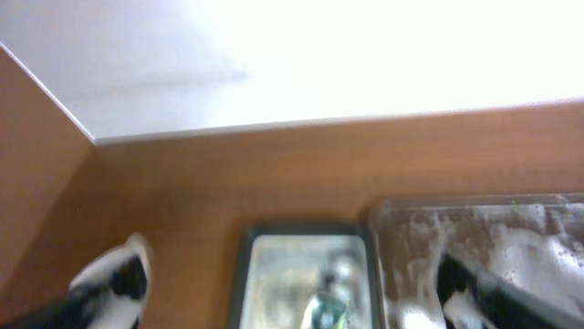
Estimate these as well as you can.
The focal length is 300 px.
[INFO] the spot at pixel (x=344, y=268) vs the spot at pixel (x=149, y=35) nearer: The spot at pixel (x=344, y=268).
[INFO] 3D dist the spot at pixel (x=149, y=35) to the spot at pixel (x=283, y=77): 23.5 cm.
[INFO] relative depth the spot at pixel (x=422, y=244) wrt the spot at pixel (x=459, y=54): -7.1 cm.
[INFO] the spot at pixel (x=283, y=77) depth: 54.2 cm.
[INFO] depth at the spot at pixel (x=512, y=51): 48.4 cm.
